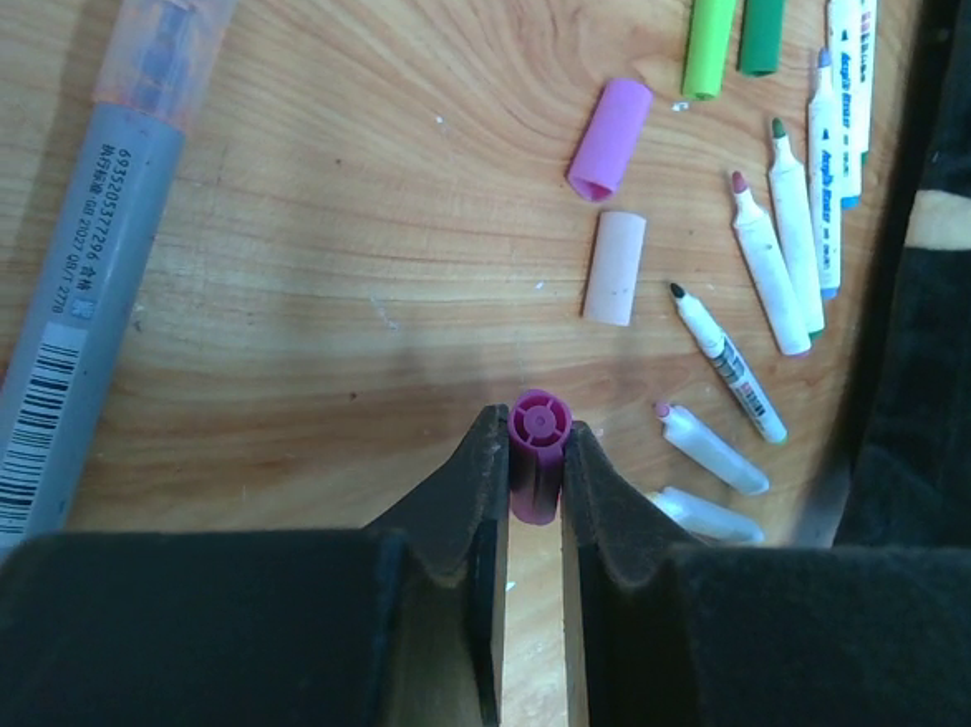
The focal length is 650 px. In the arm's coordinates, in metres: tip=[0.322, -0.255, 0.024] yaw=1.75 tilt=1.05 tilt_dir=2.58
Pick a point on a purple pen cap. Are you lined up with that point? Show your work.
Purple pen cap: pixel (539, 418)
Where the gripper would land, going straight down: (488, 415)
Error right in the picture ≈ -0.015 m, ignoring height (the point only appears right of the landing spot because of the viewpoint)
Error up in the picture ≈ 0.009 m
Picture right, in the arm's axes = (cos(yaw), sin(yaw)) = (cos(1.75), sin(1.75)) = (-0.178, 0.984)
Picture up, in the arm's axes = (-sin(yaw), cos(yaw)) = (-0.984, -0.178)
Move = error right × picture right + error up × picture up = -0.015 × (-0.178, 0.984) + 0.009 × (-0.984, -0.178) = (-0.006, -0.016) m
Target = tip + move = (0.322, -0.255) + (-0.006, -0.016) = (0.316, -0.271) m
Length of the move = √((-0.006)² + (-0.016)²) = 0.017 m
Lined up (within 0.02 m)? 0.017 < 0.02, so yes
